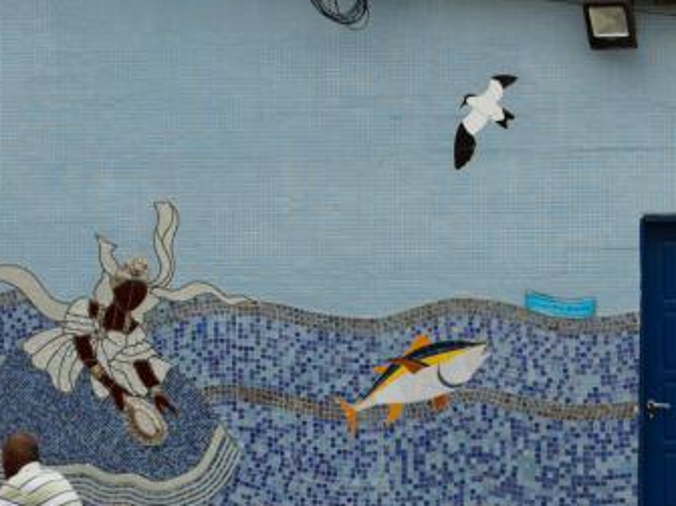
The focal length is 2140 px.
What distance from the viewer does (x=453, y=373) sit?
499 inches

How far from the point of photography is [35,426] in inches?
513

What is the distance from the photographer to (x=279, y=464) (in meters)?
12.8

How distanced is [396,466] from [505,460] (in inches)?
25.7

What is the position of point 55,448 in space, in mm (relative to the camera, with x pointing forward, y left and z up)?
(13025, 1709, -1186)

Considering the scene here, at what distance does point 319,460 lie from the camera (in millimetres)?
12801

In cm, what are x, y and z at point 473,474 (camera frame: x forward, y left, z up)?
(1263, -80, -132)

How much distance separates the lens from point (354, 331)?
12825 mm

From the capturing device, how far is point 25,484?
1157 centimetres

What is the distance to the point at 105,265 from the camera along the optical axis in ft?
42.8

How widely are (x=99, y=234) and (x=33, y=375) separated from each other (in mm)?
945

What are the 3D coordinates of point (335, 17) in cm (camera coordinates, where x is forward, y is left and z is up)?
(1297, 1, 143)

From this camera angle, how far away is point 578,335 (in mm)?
12583

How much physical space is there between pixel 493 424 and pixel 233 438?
62.0 inches

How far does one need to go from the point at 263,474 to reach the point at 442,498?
1094 millimetres

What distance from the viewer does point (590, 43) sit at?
1271cm

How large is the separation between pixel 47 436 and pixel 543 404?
3.02 metres

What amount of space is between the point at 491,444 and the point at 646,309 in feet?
4.00
